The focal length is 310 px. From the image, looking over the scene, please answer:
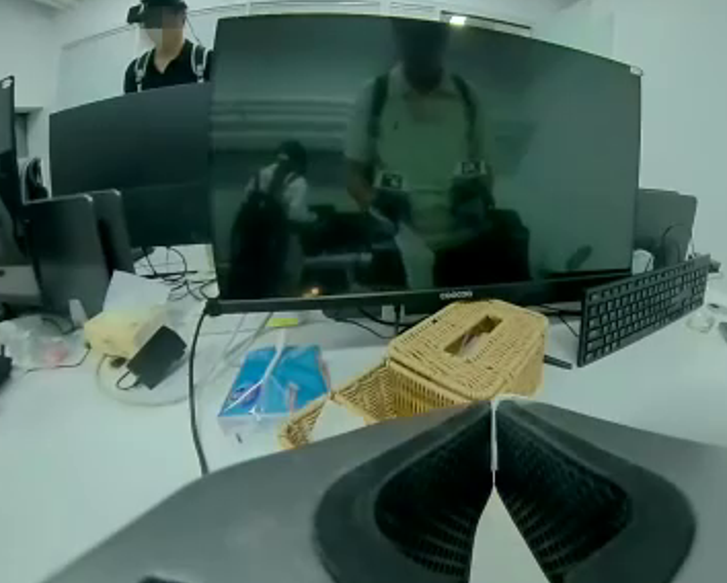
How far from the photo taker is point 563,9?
174.1cm

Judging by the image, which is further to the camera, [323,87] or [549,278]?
[549,278]

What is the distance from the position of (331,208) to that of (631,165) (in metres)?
0.446

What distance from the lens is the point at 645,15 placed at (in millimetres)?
916

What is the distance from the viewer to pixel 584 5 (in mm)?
1428

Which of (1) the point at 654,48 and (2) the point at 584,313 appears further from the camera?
(1) the point at 654,48

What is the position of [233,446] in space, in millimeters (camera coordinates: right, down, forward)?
(-153, 171, 351)

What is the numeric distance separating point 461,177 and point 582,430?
13.41 inches

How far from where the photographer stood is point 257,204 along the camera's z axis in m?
0.379

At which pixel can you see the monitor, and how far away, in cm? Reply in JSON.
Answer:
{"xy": [419, 169], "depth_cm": 35.3}

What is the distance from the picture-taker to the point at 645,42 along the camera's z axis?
3.232ft

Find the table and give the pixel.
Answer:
(9,469)

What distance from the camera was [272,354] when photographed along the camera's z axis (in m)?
0.426

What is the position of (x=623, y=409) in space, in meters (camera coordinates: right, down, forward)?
(0.314, 0.169, 0.295)

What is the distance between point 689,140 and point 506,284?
1.706 meters

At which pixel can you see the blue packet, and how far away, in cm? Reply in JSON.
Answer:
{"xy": [276, 386], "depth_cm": 36.8}

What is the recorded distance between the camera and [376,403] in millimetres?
342

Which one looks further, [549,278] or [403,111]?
[549,278]

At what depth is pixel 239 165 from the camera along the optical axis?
0.366 m

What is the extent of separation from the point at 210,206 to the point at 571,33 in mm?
2989
